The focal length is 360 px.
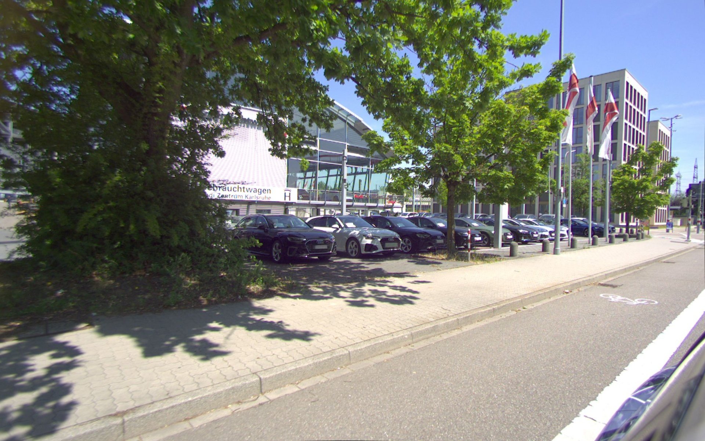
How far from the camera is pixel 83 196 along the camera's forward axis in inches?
214

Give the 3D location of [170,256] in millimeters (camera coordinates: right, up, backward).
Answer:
(-2882, -630, -5932)

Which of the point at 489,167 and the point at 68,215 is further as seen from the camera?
the point at 489,167

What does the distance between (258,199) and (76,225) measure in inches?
823

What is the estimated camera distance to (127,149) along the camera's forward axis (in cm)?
612

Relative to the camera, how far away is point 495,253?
12.8 metres

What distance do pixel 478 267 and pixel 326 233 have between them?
4242mm

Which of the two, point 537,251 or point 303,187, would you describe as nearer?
point 537,251

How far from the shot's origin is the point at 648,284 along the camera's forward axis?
8335 millimetres

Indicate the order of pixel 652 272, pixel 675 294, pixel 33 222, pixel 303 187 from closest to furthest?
pixel 33 222
pixel 675 294
pixel 652 272
pixel 303 187

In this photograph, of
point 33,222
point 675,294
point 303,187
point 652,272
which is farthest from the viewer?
point 303,187

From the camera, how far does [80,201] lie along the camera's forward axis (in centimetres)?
542

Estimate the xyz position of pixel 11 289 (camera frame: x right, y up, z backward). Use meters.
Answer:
(-4.33, -0.90, -4.70)

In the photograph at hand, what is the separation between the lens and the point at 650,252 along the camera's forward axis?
15097mm

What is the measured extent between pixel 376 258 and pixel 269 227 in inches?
133

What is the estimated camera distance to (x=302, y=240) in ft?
32.8

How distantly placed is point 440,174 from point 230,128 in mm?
6994

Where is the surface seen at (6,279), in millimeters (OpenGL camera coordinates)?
(-4778, -846, -5097)

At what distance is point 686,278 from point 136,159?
1302cm

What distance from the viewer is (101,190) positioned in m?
4.82

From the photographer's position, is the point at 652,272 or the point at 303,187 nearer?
the point at 652,272

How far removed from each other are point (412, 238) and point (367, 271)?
214 inches

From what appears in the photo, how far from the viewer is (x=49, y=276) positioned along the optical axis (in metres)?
5.26
